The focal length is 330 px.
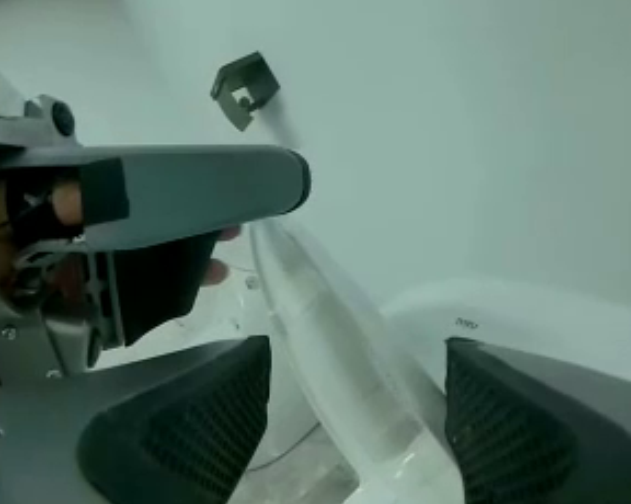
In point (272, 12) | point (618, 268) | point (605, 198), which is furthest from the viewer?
point (272, 12)

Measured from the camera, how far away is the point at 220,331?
1.245 meters

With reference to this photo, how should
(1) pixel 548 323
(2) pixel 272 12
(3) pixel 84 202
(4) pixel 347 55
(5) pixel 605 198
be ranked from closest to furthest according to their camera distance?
1. (3) pixel 84 202
2. (1) pixel 548 323
3. (5) pixel 605 198
4. (4) pixel 347 55
5. (2) pixel 272 12

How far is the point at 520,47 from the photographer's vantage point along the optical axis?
10.44 inches

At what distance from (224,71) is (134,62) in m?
1.336

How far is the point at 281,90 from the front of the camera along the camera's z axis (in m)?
0.716

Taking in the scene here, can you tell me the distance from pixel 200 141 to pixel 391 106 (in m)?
1.384

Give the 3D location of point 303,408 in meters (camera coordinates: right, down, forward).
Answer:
(-0.049, 0.562, 1.193)

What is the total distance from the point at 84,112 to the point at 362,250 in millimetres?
1622

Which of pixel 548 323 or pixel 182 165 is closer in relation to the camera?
pixel 182 165

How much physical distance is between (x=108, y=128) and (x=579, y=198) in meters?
1.943

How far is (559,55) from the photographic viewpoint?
0.786 feet

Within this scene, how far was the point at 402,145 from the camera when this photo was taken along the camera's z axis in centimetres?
52.0

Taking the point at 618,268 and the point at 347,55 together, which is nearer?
the point at 618,268

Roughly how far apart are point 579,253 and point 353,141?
0.439 m

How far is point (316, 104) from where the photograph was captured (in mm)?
637

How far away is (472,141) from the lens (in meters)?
0.402

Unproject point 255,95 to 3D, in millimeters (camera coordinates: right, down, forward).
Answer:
(-154, -372, 737)

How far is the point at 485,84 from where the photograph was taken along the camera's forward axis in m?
0.330

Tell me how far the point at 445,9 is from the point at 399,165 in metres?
0.292

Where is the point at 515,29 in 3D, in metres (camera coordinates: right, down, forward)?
(0.211, -0.224, 0.255)

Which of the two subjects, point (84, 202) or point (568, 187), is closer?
point (84, 202)

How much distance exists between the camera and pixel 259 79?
71.6 cm
